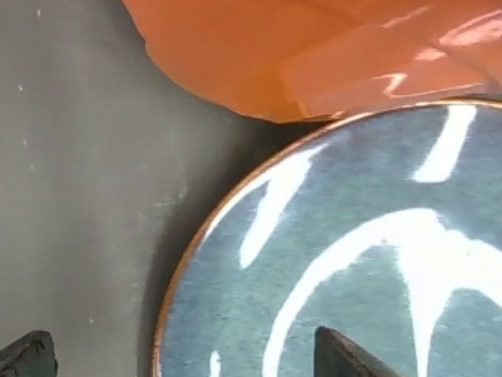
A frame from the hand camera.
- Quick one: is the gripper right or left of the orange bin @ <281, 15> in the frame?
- Left.
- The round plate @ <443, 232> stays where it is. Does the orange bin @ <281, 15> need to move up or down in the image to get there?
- Down.
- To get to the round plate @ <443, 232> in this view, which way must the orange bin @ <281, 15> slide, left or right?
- Right.
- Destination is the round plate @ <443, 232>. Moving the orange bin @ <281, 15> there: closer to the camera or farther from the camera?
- Farther.
